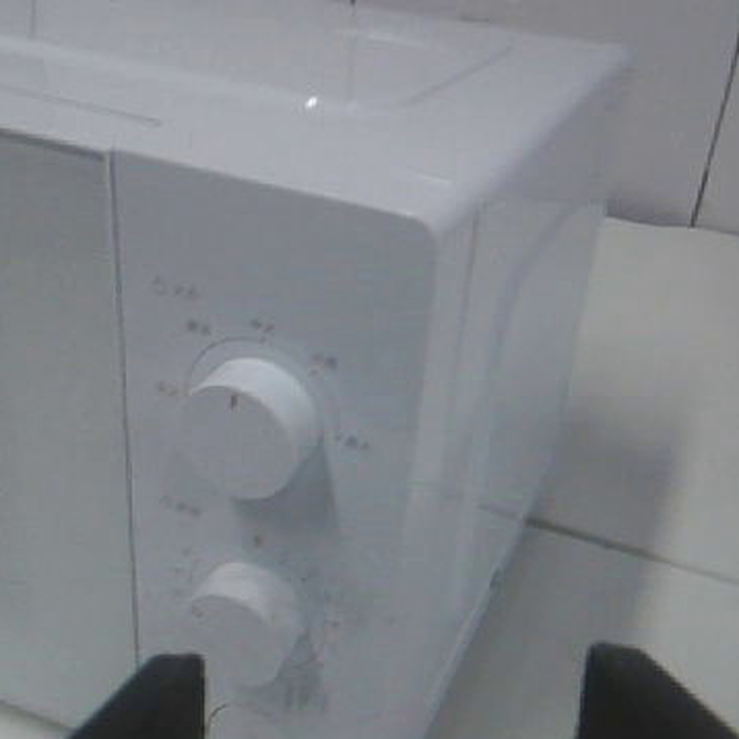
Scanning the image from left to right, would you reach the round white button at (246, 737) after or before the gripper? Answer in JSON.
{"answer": "before"}

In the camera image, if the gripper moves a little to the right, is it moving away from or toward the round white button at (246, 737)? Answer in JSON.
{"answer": "away from"}

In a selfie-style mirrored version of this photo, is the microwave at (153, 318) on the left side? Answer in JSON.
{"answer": "no"}

